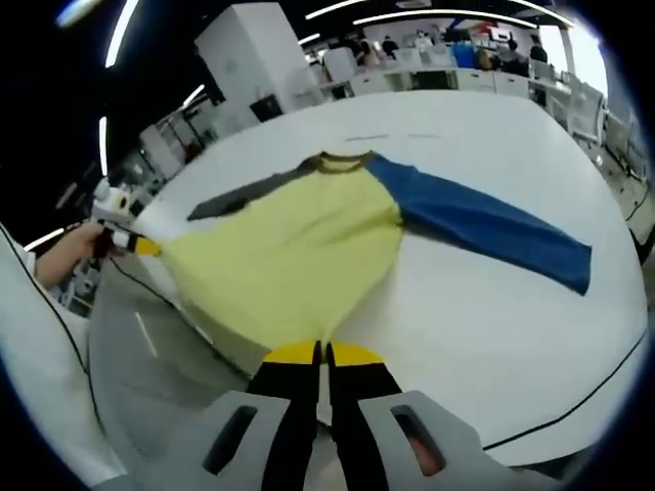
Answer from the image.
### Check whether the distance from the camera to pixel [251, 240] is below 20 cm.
No.

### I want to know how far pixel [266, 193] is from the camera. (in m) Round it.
About 0.48 m.

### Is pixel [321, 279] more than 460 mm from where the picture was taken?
No.

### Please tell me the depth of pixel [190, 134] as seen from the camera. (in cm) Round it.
About 501 cm.

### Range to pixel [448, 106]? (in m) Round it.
About 0.53 m.

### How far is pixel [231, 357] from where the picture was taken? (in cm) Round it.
About 23 cm.

